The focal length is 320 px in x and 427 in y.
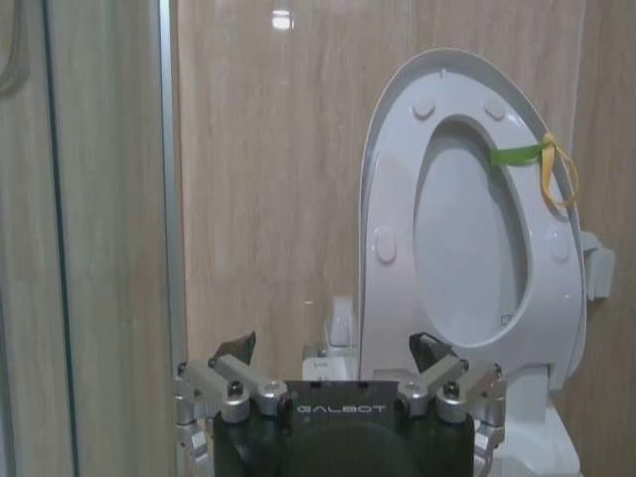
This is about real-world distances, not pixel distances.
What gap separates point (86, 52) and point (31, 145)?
259 mm

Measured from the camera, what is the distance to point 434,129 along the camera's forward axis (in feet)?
1.824

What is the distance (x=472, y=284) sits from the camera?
0.590 metres

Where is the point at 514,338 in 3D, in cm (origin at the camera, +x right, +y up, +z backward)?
(32.0, -11.5, -53.1)

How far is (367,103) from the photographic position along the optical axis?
82.0 centimetres

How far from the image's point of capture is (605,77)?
0.787 m

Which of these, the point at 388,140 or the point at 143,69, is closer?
the point at 388,140

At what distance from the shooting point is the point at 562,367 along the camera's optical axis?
0.542m

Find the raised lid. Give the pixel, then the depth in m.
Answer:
[467,64], 0.586 m

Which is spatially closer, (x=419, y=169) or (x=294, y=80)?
(x=419, y=169)

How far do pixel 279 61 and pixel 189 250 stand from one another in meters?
0.425

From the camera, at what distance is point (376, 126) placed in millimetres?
556

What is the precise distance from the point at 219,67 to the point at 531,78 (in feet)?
2.656

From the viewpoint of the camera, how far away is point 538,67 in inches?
33.34

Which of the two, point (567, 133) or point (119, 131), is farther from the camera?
point (567, 133)

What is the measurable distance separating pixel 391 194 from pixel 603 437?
76.6cm

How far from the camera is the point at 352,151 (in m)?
0.830

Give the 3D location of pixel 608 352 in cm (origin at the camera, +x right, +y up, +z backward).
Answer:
(69.9, -19.4, -77.9)
